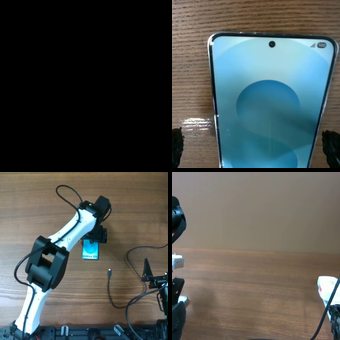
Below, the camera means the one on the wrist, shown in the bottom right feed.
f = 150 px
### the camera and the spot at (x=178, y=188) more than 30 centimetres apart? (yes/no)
yes

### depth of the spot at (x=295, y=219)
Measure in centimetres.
About 58.0 centimetres from the camera.

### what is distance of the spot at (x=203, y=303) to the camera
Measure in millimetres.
Its depth is about 364 millimetres.

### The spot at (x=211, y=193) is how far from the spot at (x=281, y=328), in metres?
Around 0.521 metres.

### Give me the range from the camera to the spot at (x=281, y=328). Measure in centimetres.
It's roughly 29.8 centimetres from the lens.

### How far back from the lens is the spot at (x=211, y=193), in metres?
0.575 metres, roughly.

